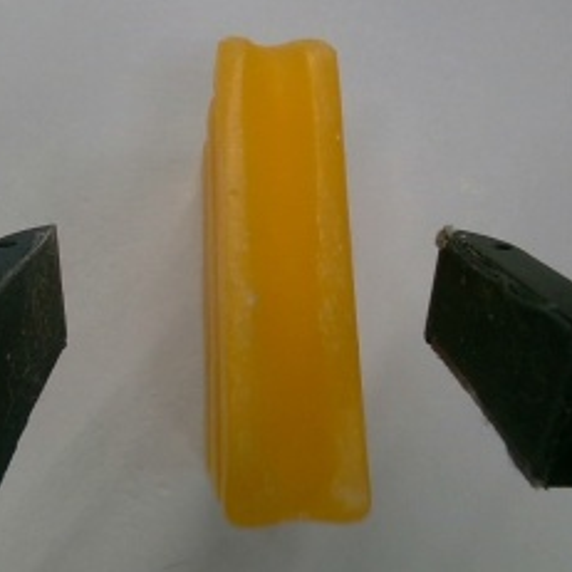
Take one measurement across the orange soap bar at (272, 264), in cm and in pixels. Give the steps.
Real size ≈ 10.5 cm
Opposite edges: (256, 46), (292, 517)
Apparent size = √((292 − 256)² + (517 − 46)²) = 472 px
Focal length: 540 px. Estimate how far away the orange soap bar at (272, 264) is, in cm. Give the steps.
Distance from the camera = focal length × real size ÷ apparent size = 540 × 10.5 ÷ 472 = 12.0 cm
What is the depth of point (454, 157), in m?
0.198
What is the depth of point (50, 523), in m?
0.164
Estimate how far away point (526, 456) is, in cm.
7.9
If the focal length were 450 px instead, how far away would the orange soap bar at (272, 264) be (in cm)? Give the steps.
Distance from the camera = focal length × real size ÷ apparent size = 450 × 10.5 ÷ 472 = 10.0 cm
